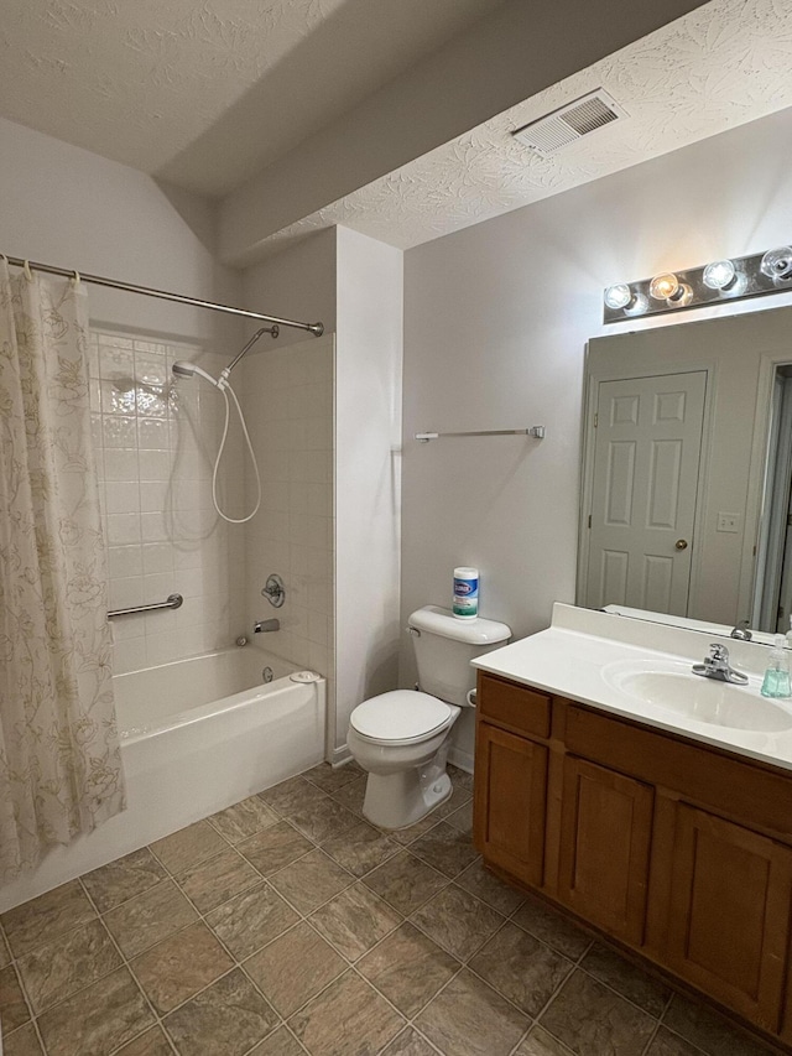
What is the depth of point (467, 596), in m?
2.326
